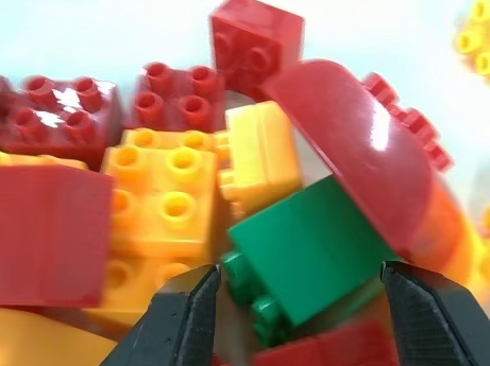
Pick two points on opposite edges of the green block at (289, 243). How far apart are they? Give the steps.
Physical size ≈ 3.1 cm
Edges: (265, 209), (333, 303)
Apparent size = √((333 − 265)² + (303 − 209)²) = 116 px
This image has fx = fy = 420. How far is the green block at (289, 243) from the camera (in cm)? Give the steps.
Depth = focal length × physical size / apparent size = 420 × 3.1 / 116 = 11.2 cm
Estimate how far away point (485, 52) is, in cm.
18.5
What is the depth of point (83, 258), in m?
0.09
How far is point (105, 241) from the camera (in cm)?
9.5
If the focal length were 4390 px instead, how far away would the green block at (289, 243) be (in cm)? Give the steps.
Depth = focal length × physical size / apparent size = 4390 × 3.1 / 116 = 117.3 cm
